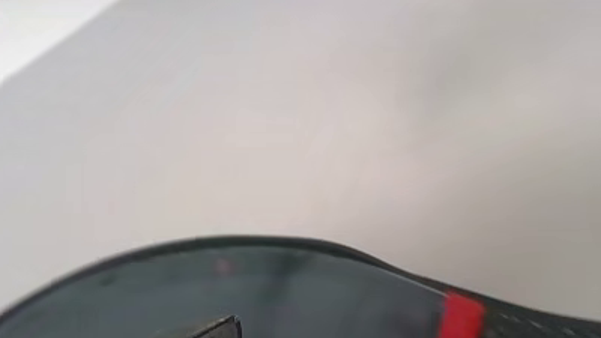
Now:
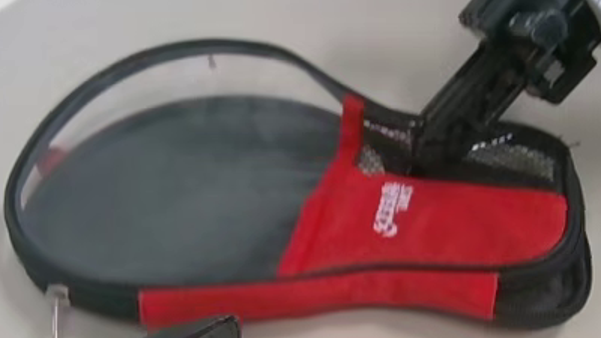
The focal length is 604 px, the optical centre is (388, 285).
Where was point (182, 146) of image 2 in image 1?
out of view
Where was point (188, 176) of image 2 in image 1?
out of view
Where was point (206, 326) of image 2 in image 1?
on the gripper
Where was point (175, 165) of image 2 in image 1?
out of view
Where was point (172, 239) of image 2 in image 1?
out of view
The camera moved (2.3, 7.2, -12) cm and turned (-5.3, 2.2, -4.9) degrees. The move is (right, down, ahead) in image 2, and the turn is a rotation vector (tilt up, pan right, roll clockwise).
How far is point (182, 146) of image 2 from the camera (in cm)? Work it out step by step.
Same point in image 1: out of view, so can't triangulate
Estimated depth ≈ 31.8 cm
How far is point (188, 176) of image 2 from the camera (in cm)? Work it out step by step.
Same point in image 1: out of view, so can't triangulate
Estimated depth ≈ 30.2 cm
